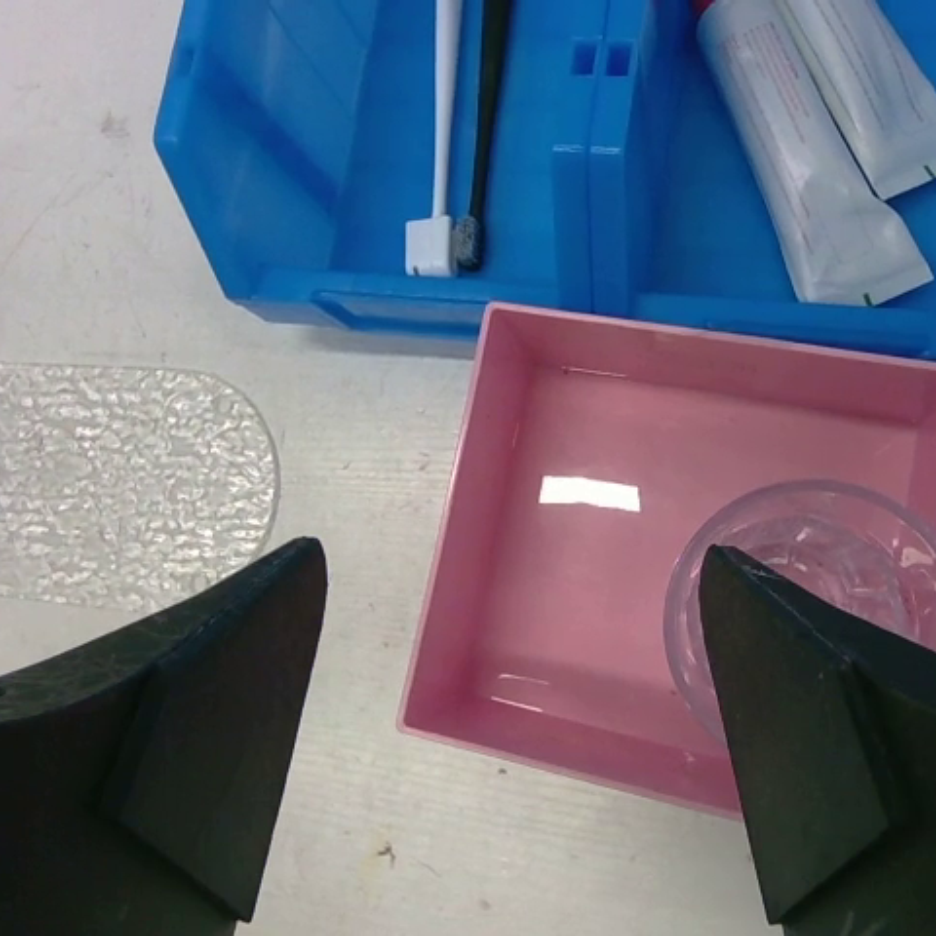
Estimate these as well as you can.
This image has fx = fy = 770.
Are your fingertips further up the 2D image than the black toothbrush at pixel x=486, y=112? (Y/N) N.
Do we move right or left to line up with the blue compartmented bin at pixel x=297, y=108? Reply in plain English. Left!
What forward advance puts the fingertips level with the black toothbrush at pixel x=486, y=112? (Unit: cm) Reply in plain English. Roughly 26.7 cm ahead of the tips.
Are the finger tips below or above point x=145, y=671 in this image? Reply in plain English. In the image, the finger tips are above point x=145, y=671.
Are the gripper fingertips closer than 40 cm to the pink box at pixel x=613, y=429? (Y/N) Y
